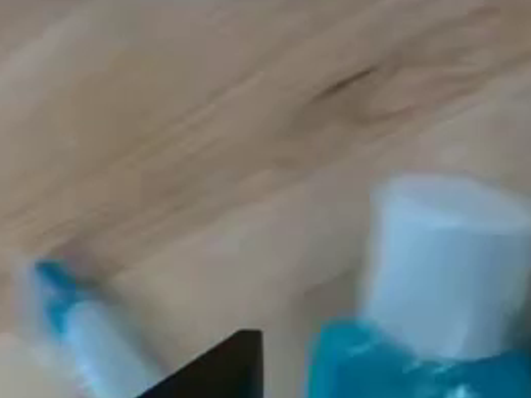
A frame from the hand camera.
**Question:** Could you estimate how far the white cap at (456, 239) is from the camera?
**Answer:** 3.8 inches

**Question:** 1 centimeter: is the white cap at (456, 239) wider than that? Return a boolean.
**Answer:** True

